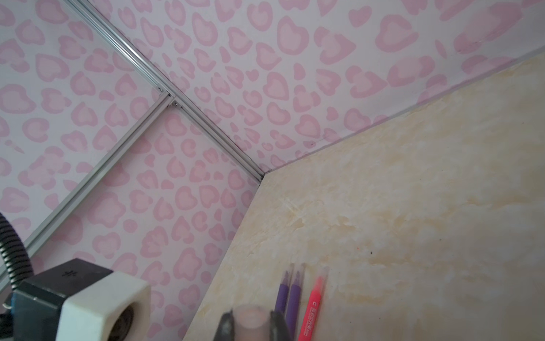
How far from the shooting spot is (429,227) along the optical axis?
0.323 metres

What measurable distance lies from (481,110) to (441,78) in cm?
12.3

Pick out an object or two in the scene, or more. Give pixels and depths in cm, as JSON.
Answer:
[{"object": "pink-red pen", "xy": [313, 316], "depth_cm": 34.2}]

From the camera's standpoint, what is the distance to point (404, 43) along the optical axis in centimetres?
46.8

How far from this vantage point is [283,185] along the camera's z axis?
690mm

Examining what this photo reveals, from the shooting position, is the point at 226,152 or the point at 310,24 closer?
the point at 310,24

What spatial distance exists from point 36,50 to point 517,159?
3.157ft

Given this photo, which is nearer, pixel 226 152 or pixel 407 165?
pixel 407 165

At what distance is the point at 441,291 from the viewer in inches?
10.53

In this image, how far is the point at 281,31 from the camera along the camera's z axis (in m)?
0.537

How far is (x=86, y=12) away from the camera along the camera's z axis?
2.175 feet

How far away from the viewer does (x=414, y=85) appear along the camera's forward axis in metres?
0.509

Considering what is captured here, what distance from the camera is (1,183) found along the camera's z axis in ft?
1.606

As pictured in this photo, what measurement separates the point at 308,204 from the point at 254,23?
0.383 m

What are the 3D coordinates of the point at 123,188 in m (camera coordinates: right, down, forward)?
(-0.413, 0.046, 0.640)

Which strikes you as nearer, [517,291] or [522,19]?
[517,291]

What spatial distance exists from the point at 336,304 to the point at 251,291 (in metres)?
0.208

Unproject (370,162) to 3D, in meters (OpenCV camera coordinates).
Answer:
(0.183, -0.013, 0.485)
